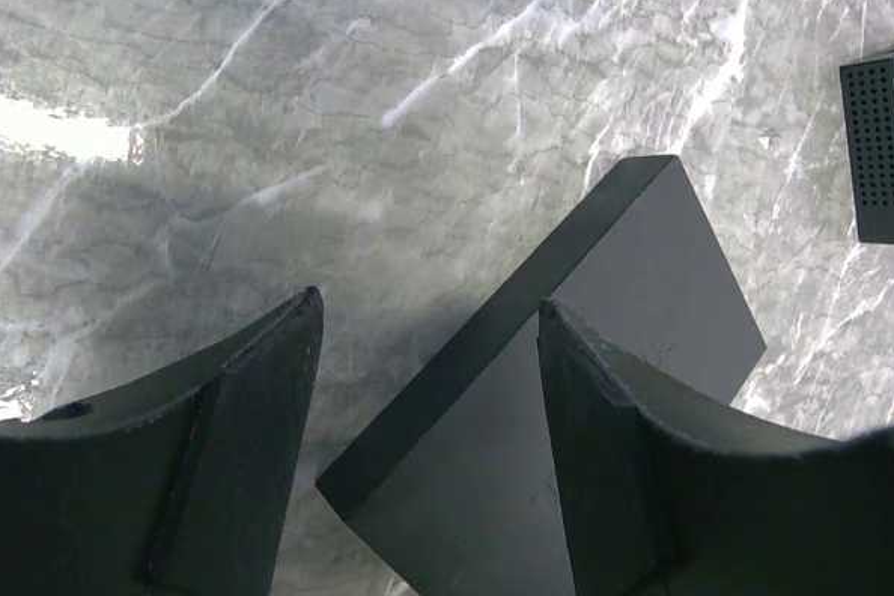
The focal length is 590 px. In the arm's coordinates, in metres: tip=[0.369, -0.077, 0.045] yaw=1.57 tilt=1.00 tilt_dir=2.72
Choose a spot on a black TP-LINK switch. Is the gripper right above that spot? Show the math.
Black TP-LINK switch: at (891, 85)
Spot straight below the gripper: (374, 296)
Offset right in the picture ≈ 0.264 m
Offset up in the picture ≈ 0.097 m
Picture right, in the arm's axes = (cos(yaw), sin(yaw)) = (cos(1.57), sin(1.57)) = (0.001, 1.000)
Picture up, in the arm's axes = (-sin(yaw), cos(yaw)) = (-1.000, 0.001)
Move = offset right × picture right + offset up × picture up = 0.264 × (0.001, 1.000) + 0.097 × (-1.000, 0.001) = (-0.097, 0.264) m
Goal = tip + move = (0.369, -0.077) + (-0.097, 0.264) = (0.272, 0.187) m
Distance to move = √((-0.097)² + 0.264²) = 0.281 m
Lined up (within 0.02 m)? 0.281 ≥ 0.02, so no
